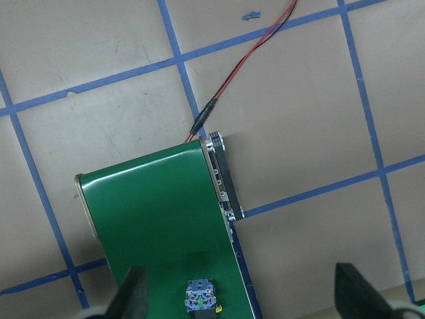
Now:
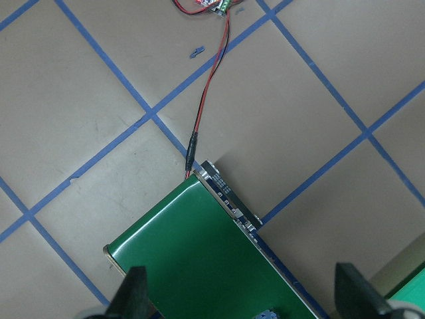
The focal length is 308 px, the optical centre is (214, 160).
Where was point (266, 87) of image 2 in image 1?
[305, 83]
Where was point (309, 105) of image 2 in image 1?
[339, 120]
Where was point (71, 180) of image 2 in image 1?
[69, 93]
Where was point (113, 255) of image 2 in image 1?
[83, 187]
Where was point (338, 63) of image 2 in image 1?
[386, 90]
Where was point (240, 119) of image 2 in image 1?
[265, 104]
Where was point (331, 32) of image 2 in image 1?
[393, 56]
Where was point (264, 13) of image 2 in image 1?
[336, 5]
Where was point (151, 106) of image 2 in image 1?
[182, 52]
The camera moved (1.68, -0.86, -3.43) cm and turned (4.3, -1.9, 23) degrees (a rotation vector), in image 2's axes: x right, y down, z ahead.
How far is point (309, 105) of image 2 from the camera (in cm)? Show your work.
Match in image 1: (339, 120)
Lens distortion: small
With the camera's turn undone = (339, 120) rotated by (-4.3, 1.9, -23) degrees = (328, 95)
Parallax in x = 328 - 309 = 19 px
Pixels from centre = 328 - 214 = 114 px
Depth = (focal length · move right - pixels from centre · move ahead) / parallax = (308 · 1.68 - 114 · (-3.43)) / 19 = (517.44 - (-391.02)) / 19 = 908.46 / 19 = 47.8 cm
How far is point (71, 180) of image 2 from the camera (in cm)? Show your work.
Match in image 1: (69, 93)
Lens distortion: small
With the camera's turn undone = (69, 93) rotated by (-4.3, 1.9, -23) degrees = (72, 175)
Parallax in y = 175 - 180 = -5 px, too small to triangulate
Estimated depth ≈ 46.7 cm
